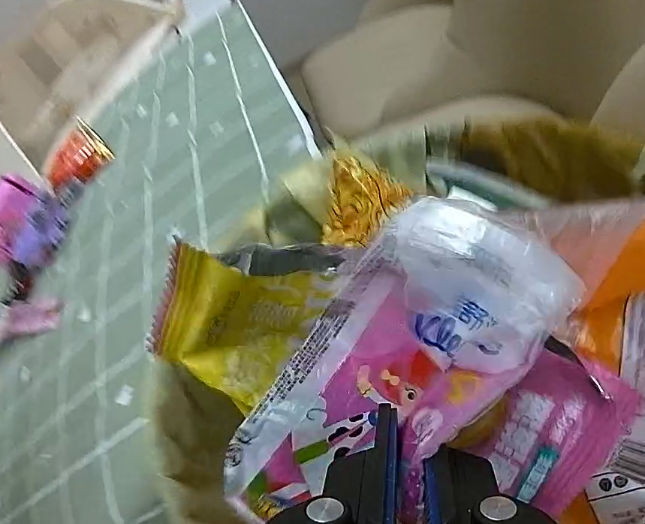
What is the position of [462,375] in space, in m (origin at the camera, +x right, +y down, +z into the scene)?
(0.030, 0.025, 0.096)

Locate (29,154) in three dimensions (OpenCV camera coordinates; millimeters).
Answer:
(-458, -172, 602)

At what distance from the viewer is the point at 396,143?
0.203 m

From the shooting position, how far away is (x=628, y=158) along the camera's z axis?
0.491ft

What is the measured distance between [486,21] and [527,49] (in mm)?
84

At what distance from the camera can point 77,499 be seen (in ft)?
0.724

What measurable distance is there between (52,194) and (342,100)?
2.090 ft

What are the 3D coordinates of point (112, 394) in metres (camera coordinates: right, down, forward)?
(-0.128, 0.074, 0.248)

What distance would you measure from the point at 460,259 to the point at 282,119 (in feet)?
0.791

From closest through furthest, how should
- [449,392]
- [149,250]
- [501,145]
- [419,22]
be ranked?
1. [449,392]
2. [501,145]
3. [149,250]
4. [419,22]

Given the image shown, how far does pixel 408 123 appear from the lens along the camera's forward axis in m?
0.793

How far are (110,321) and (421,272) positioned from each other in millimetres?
250

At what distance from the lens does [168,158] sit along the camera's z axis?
37.8 cm

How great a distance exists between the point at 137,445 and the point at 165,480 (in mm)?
106

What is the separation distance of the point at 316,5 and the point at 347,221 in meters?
2.107

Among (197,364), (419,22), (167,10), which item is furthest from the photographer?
(419,22)

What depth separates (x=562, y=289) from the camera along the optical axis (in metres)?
0.096

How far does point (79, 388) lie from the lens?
271mm

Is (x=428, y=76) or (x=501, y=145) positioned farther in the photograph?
(x=428, y=76)

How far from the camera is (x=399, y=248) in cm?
11.0

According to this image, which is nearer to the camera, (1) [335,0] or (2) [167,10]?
(2) [167,10]

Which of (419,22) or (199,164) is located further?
(419,22)

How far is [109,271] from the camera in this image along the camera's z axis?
0.326 m
